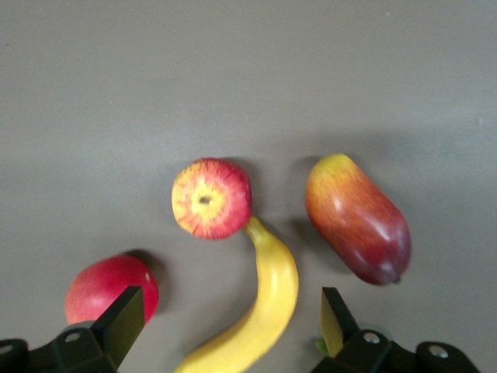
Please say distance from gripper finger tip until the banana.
14.5 cm
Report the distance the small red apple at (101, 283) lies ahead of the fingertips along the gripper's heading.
8.9 cm
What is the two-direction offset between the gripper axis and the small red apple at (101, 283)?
11.8 cm left; 2.6 cm down
